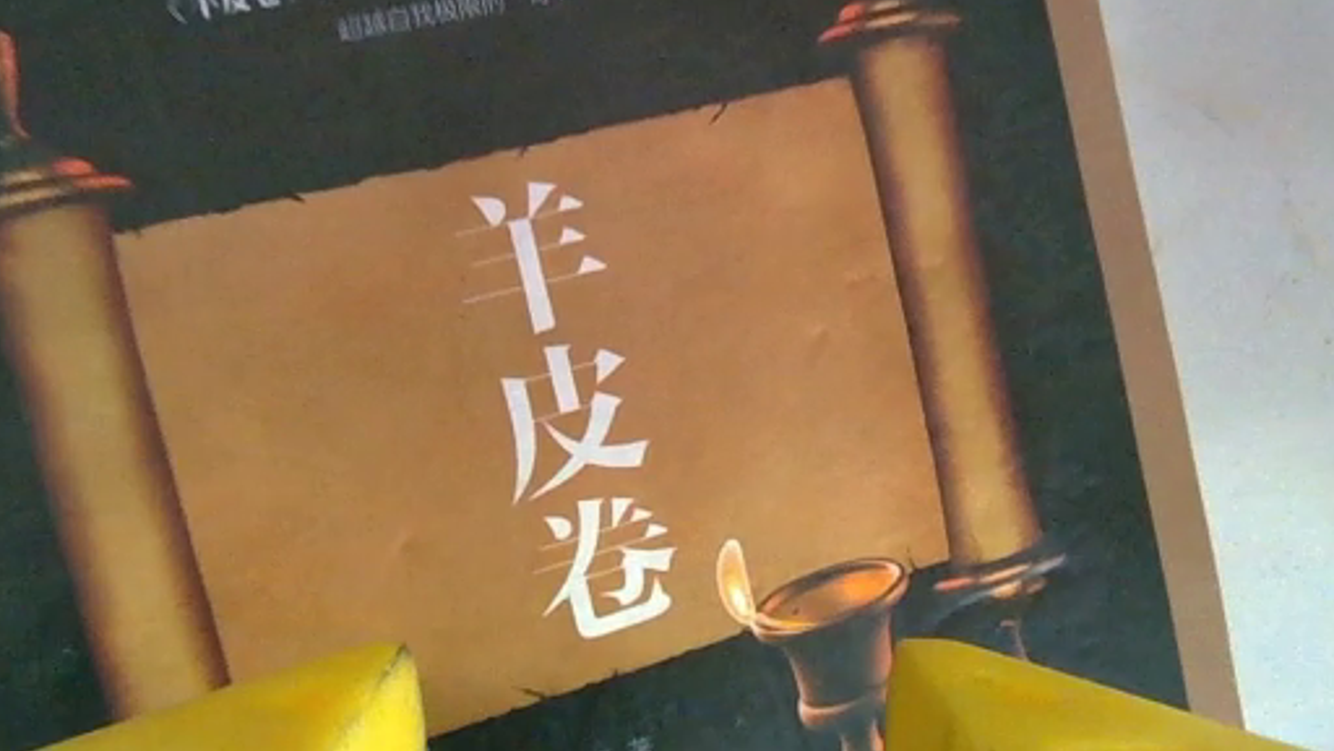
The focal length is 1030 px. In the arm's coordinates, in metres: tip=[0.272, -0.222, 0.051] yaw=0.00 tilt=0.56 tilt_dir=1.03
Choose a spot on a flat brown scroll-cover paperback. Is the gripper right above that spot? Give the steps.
Flat brown scroll-cover paperback: at (558, 340)
Spot straight below the gripper: (602, 640)
Offset right in the picture: about -0.005 m
Offset up in the picture: about 0.033 m
Picture right, in the arm's axes = (cos(yaw), sin(yaw)) = (cos(0.00), sin(0.00)) = (1.000, 0.000)
Picture up, in the arm's axes = (-sin(yaw), cos(yaw)) = (0.000, 1.000)
Move = offset right * picture right + offset up * picture up = -0.005 * (1.000, 0.000) + 0.033 * (0.000, 1.000) = (-0.005, 0.033) m
Goal = tip + move = (0.272, -0.222) + (-0.005, 0.033) = (0.267, -0.189) m
Length of the move = sqrt((-0.005)^2 + 0.033^2) = 0.033 m
Lined up (within 0.02 m)? 0.033 >= 0.02, so no
